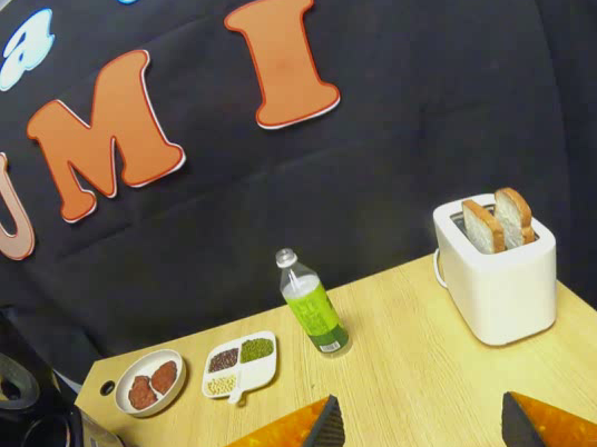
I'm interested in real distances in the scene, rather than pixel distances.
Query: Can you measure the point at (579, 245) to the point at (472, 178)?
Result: Approx. 351 mm.
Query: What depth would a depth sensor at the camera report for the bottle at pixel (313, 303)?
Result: Approx. 500 mm.
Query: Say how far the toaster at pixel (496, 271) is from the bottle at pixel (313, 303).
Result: Approx. 258 mm.
